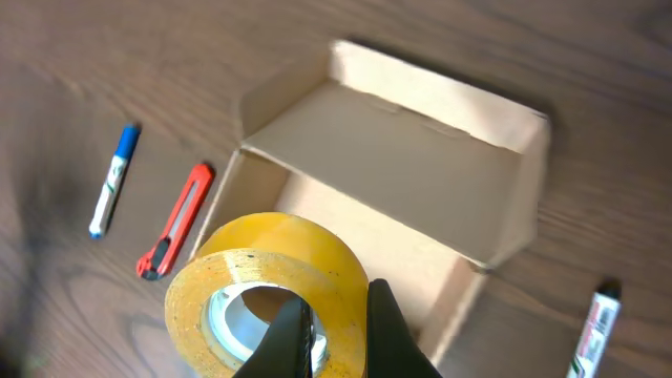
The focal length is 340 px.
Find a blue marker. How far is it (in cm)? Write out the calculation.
Pixel: (131, 130)
Edge pixels: (94, 237), (133, 125)
Size in pixels = √((133 - 94)² + (237 - 125)²) = 119 px
Actual size ≈ 14.2 cm
Depth = focal length · actual size / size in pixels = 340 · 14.2 / 119 = 40.6 cm
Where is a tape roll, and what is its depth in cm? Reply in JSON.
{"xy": [271, 251], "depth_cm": 8.1}
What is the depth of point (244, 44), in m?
0.376
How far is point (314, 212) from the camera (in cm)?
34.2
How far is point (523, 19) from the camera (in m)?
0.301
